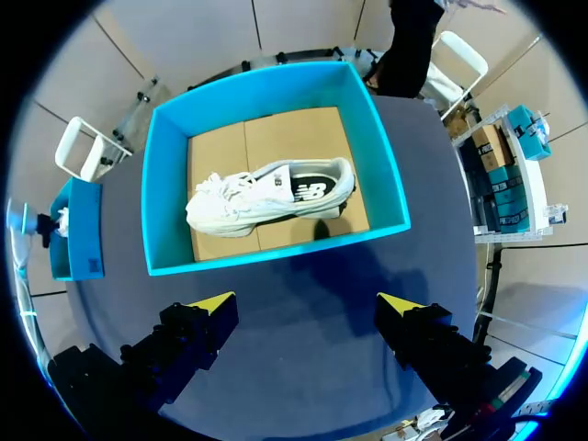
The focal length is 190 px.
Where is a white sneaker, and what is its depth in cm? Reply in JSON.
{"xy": [266, 198], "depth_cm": 25.0}
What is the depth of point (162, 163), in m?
0.263
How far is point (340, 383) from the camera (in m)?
0.334
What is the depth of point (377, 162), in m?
0.271
